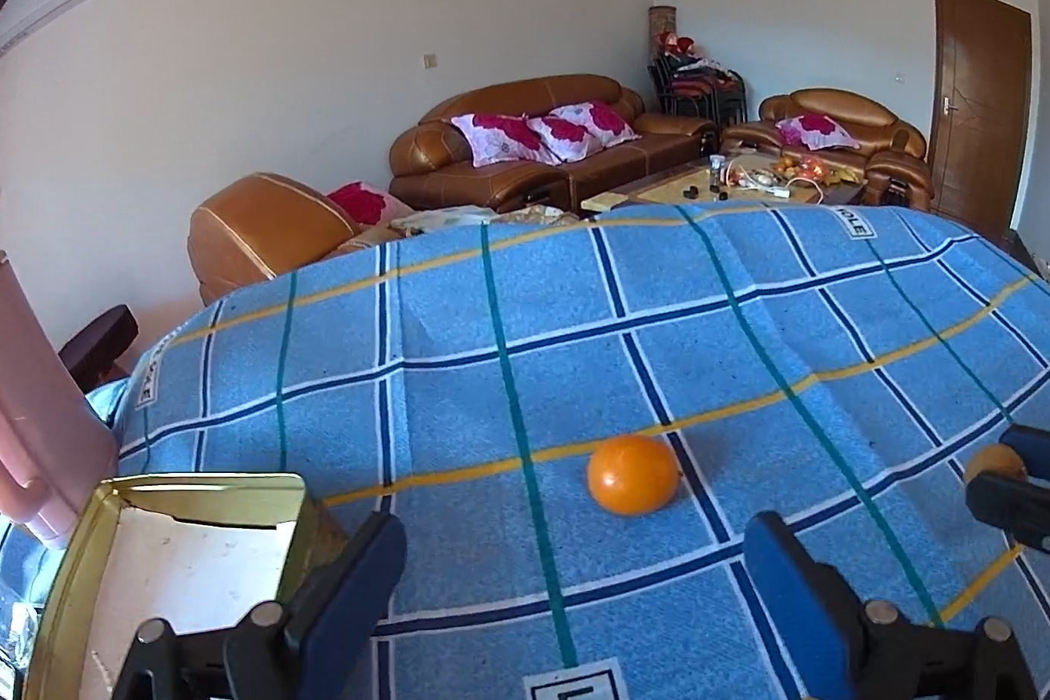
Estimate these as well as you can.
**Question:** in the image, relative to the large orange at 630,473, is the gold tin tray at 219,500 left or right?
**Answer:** Left.

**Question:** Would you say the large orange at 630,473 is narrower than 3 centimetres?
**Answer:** No.

